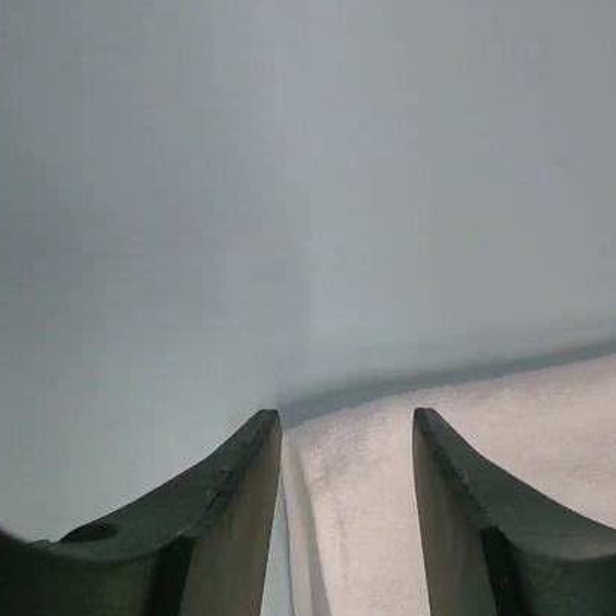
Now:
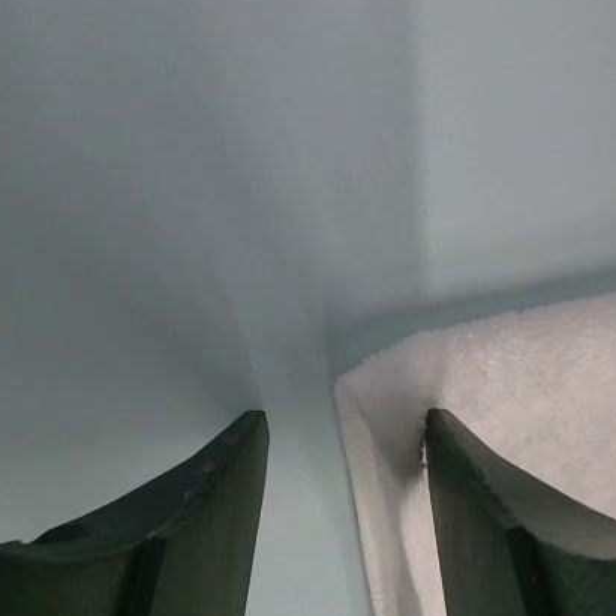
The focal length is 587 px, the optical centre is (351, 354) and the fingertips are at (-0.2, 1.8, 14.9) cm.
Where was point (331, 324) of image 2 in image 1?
[279, 389]
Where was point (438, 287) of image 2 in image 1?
[345, 371]
